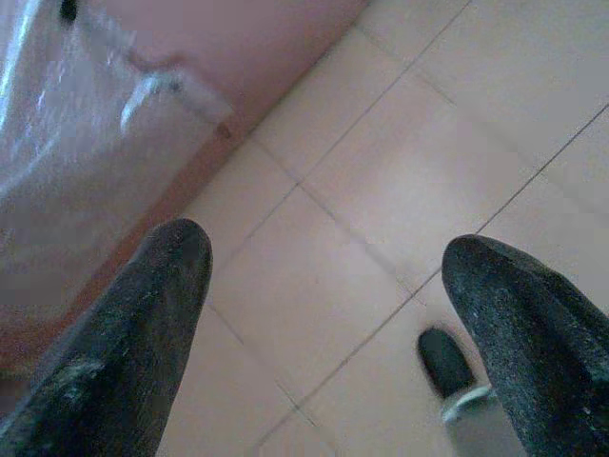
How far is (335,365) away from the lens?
2.237ft

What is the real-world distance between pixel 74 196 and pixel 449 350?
24.21 inches

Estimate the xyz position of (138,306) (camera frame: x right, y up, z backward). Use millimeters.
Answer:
(-28, -13, -65)

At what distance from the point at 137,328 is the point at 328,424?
0.70 m

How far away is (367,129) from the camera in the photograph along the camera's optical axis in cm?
71.9

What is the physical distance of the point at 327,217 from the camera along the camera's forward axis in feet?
2.37

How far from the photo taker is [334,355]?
0.69 metres

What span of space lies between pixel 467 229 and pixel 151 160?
0.53m

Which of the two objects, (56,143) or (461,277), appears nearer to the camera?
(461,277)

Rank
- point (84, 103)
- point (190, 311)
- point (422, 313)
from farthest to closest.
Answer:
point (422, 313), point (84, 103), point (190, 311)

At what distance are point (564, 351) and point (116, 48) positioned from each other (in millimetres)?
481

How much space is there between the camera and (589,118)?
61.4cm

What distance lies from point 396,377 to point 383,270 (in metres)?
0.18

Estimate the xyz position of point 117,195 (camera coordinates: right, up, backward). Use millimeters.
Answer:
(-291, 50, -590)

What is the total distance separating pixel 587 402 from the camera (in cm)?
5.7

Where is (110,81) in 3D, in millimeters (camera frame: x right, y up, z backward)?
(-223, 169, -435)

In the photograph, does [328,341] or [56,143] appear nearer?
[56,143]

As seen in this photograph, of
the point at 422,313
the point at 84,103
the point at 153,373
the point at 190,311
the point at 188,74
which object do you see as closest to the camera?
the point at 153,373

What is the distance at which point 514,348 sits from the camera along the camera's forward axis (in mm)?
72

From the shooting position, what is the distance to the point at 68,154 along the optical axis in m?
0.47

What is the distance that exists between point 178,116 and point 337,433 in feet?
1.94

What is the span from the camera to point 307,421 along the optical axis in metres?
0.69

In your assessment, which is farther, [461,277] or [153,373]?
[461,277]
